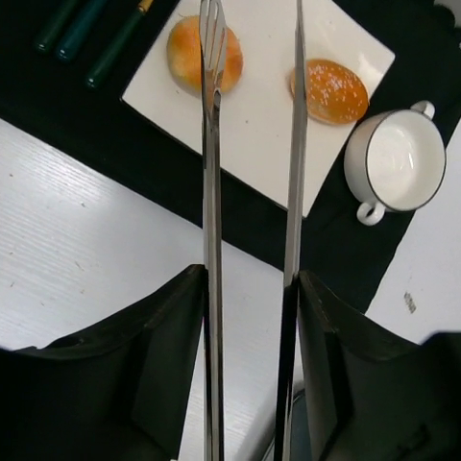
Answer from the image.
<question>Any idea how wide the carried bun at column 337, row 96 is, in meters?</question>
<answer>Roughly 0.060 meters</answer>
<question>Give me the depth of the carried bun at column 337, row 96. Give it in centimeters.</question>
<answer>Roughly 35.9 centimeters</answer>
